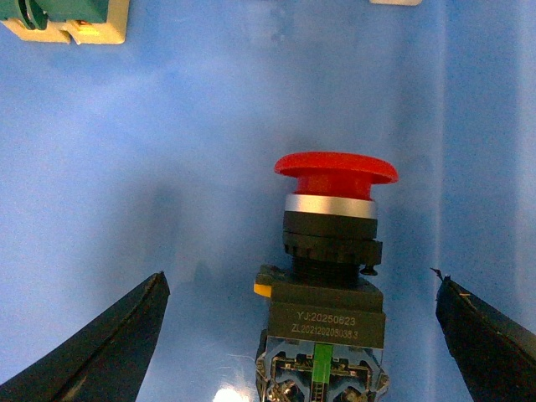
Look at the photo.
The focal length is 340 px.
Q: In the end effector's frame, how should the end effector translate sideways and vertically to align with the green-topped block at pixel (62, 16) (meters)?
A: Left: 0.081 meters, up: 0.069 meters.
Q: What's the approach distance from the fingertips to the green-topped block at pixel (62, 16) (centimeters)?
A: Roughly 5.8 centimeters.
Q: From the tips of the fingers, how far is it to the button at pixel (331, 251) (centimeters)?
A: Roughly 1.5 centimeters.
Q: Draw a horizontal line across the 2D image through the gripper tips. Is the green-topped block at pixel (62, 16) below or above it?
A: Above.
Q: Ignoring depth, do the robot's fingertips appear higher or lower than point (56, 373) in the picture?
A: Higher.
